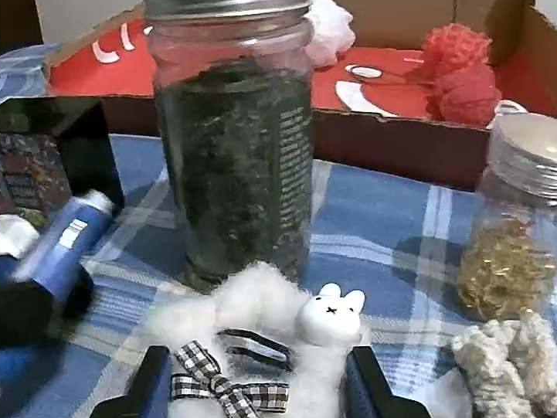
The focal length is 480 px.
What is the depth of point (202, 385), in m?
0.117
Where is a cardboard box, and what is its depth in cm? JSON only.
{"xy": [35, 151], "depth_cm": 20.1}
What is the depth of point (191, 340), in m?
0.123
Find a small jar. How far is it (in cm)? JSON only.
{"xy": [537, 175], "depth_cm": 13.7}
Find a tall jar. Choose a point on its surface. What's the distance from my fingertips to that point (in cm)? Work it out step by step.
Where the fingertips would meet: pixel (260, 369), depth ≈ 12.9 cm
Tall jar: pixel (228, 39), depth ≈ 13.4 cm
Forward = object depth - fingertip depth = 13.4 - 12.9 = 0.5 cm
Right of the fingertips ≈ -0.9 cm
Down from the fingertips ≈ -9.6 cm
Total distance = sqrt(forward^2 + right^2 + down^2) = sqrt(0.5^2 + (-0.9)^2 + (-9.6)^2) = 9.7 cm
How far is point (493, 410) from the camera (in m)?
0.131
